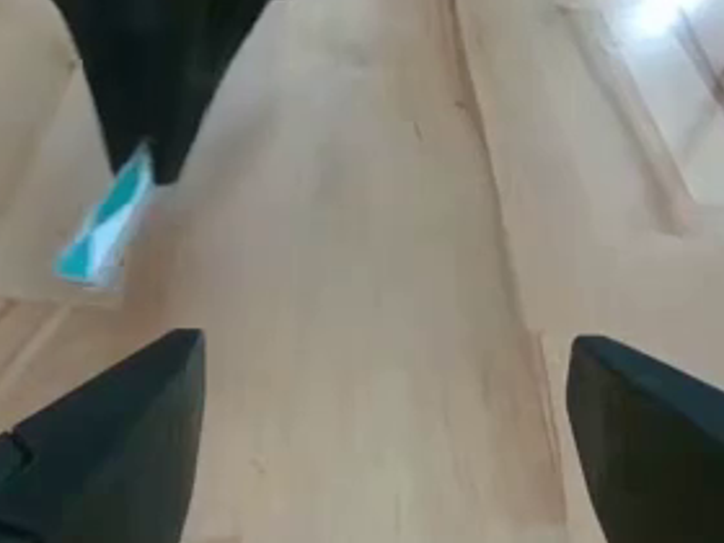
Q1. camera to the surface at (x=223, y=288) distance pls
No need to be exact.
A1. About 29 cm

Q2. how far away is the surface at (x=673, y=177) from the camera in this shot
No need to be exact.
A2. About 39 cm

Q3. What's the depth to the surface at (x=619, y=148)? No need to be exact.
A3. About 40 cm

Q4. Distance between the surface at (x=40, y=241) and the surface at (x=673, y=177) please
No need to be exact.
A4. About 28 cm

Q5. Depth comparison between the surface at (x=399, y=290) and the surface at (x=694, y=47): which is farther?
A5. The surface at (x=694, y=47)

Q6. Need the farther of the surface at (x=40, y=241) and the surface at (x=471, y=148) from the camera.
A6. The surface at (x=471, y=148)

Q7. I want to know how far the surface at (x=223, y=288) is from the surface at (x=471, y=148). No need to be exact.
A7. About 14 cm

